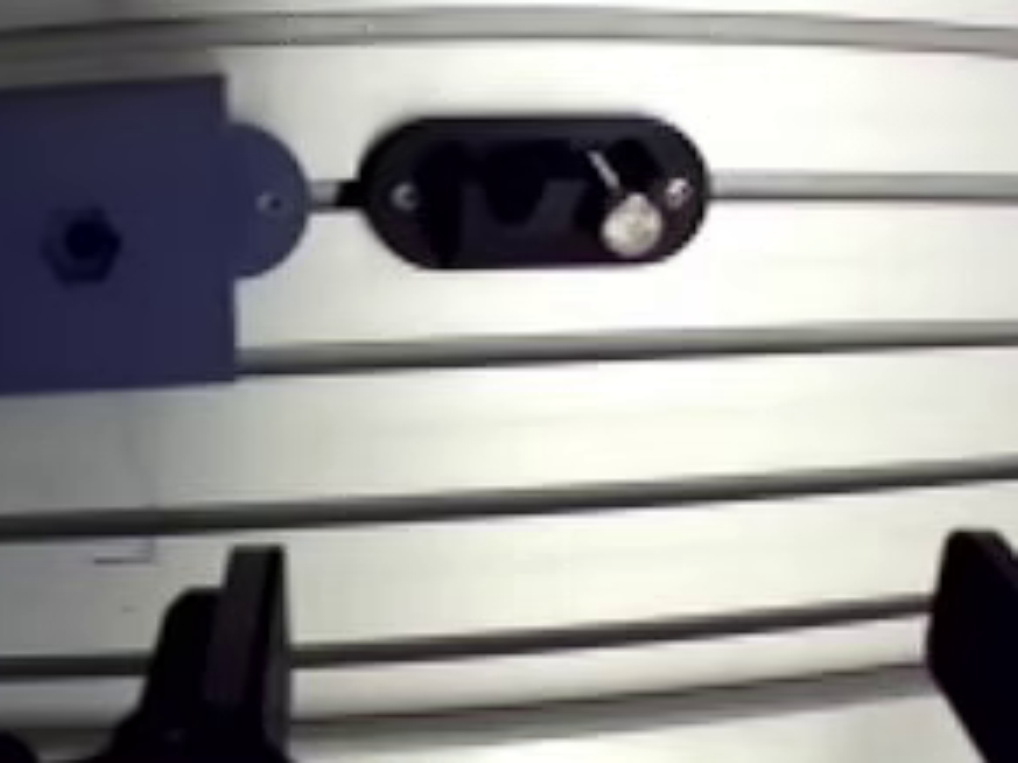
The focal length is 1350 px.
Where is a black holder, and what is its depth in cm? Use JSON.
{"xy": [533, 190], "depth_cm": 37.9}
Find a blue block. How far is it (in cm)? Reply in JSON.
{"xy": [85, 239], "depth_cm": 33.0}
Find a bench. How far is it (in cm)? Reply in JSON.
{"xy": [655, 449], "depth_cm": 42.6}
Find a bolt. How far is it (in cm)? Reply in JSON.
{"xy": [634, 222], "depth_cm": 35.3}
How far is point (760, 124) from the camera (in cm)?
39.9
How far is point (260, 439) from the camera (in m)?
0.41
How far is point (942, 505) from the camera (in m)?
0.44
